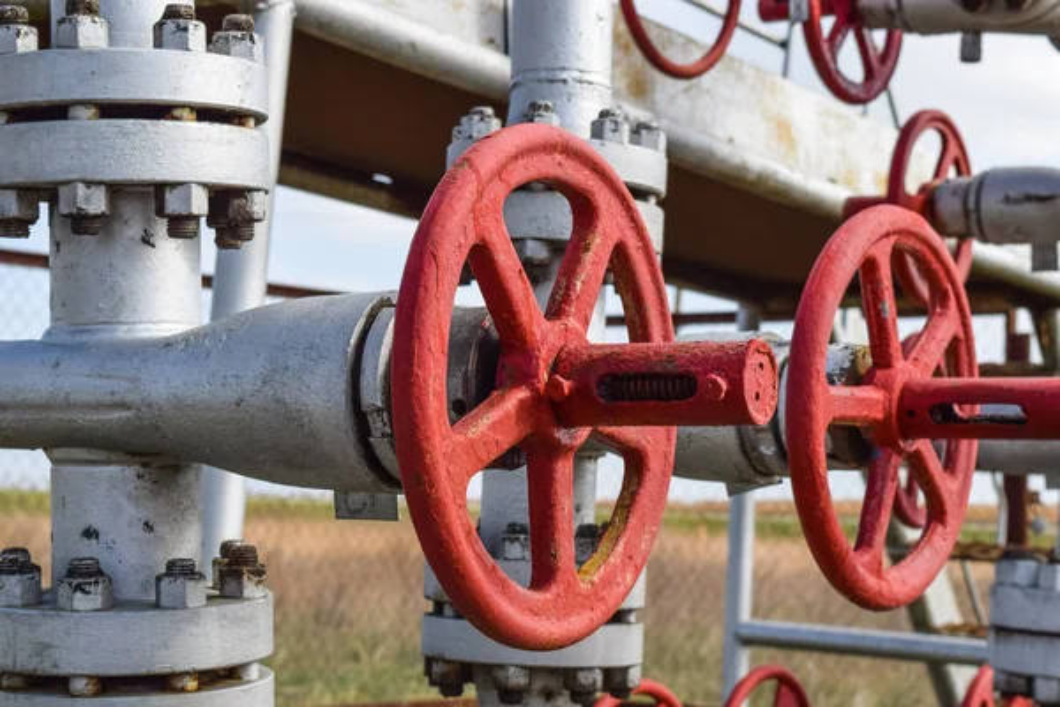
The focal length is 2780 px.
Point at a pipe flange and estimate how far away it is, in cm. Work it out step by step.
Position in the image: (493, 653)
Edge pixels: (421, 642), (642, 651)
Size in pixels = sqrt((642 - 421)^2 + (651 - 642)^2) = 221 px
Physical size: about 25.0 cm
Distance = focal length * physical size / size in pixels = 2780 * 25.0 / 221 = 314.5 cm
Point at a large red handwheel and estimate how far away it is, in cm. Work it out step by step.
Position in the image: (546, 386)
Edge pixels: (543, 128), (550, 647)
Size in pixels = sqrt((550 - 543)^2 + (647 - 128)^2) = 519 px
Physical size: about 43.0 cm
Distance = focal length * physical size / size in pixels = 2780 * 43.0 / 519 = 230.3 cm
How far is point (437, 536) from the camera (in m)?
2.149
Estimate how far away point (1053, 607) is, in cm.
406.6
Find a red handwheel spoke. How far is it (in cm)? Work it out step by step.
Position in the image: (552, 513)
Edge pixels: (548, 437), (553, 591)
Size in pixels = sqrt((553 - 548)^2 + (591 - 437)^2) = 154 px
Physical size: about 13.1 cm
Distance = focal length * physical size / size in pixels = 2780 * 13.1 / 154 = 236.5 cm
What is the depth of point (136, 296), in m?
2.542
